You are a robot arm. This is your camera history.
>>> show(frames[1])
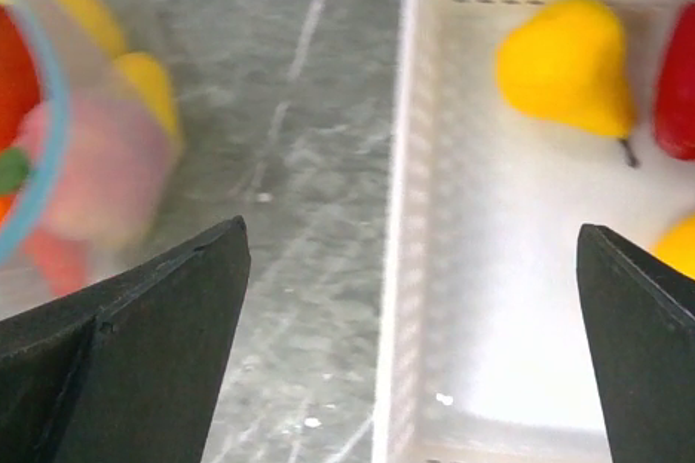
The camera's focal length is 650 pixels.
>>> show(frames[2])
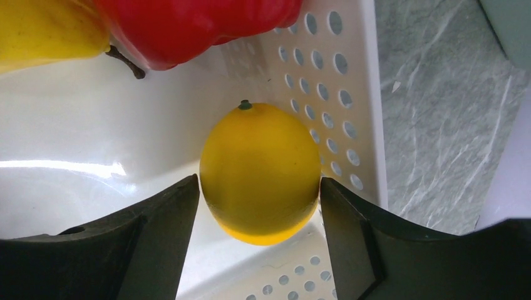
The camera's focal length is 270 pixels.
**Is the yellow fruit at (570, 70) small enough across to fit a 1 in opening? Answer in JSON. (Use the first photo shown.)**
{"result": false}

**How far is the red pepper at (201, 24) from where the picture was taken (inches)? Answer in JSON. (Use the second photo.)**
{"result_in": 3.2}

